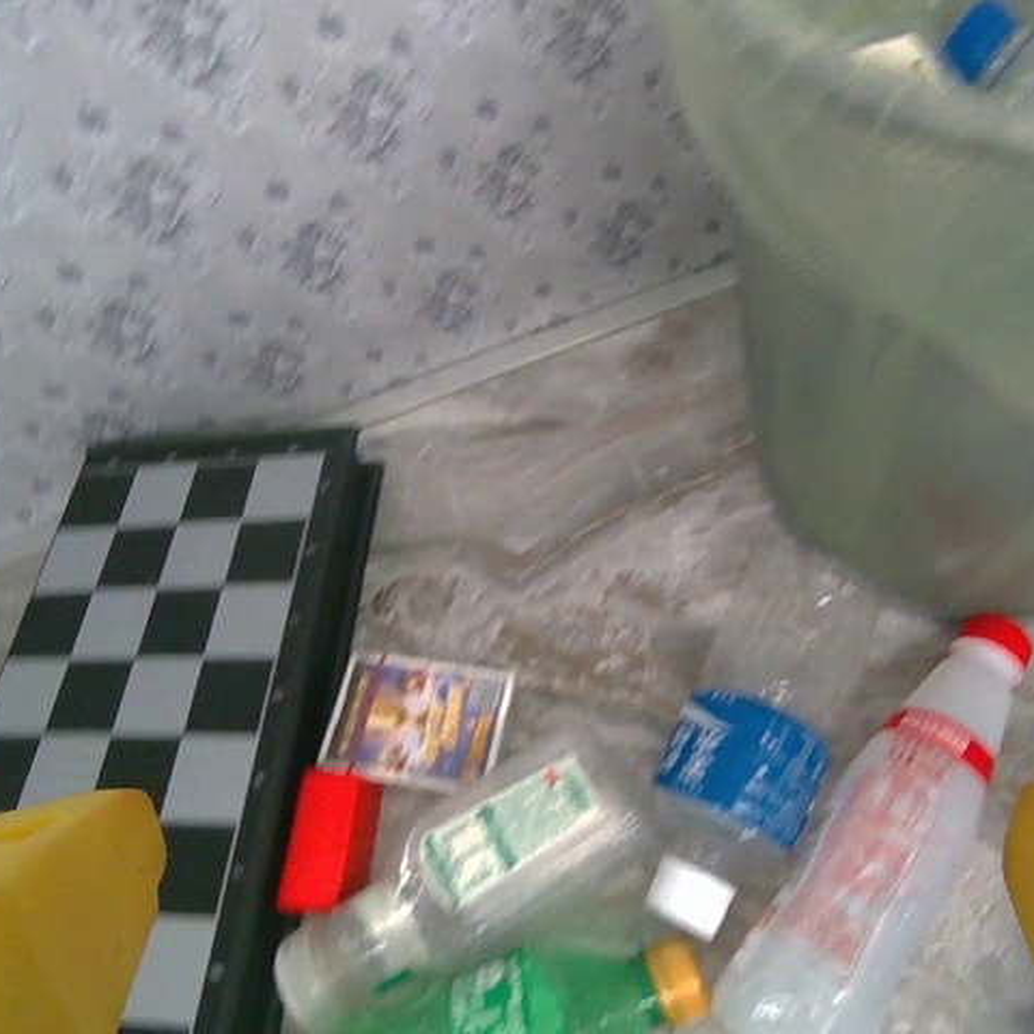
true width of the red block = 0.037 m
the red block distance from viewpoint = 0.385 m
the red cap at pixel column 998, row 630 vs the green bottle nearer camera = the green bottle
